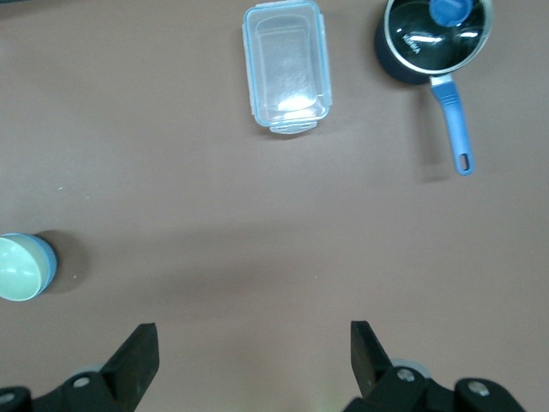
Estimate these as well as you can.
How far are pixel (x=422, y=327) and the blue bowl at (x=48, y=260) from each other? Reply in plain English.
About 75.4 centimetres apart.
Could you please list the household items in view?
Lidded pot, clear container, stacked bowls
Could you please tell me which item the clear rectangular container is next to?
The clear container is next to the pot, to its left.
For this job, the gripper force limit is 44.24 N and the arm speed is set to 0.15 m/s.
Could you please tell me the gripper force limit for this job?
The gripper force limit is 44.24 N.
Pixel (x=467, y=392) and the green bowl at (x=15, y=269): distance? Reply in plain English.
Around 79.1 centimetres.
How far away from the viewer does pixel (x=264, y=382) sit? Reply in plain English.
The depth is 70.0 centimetres.
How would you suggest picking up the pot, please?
Grip its long handle, keeping it level
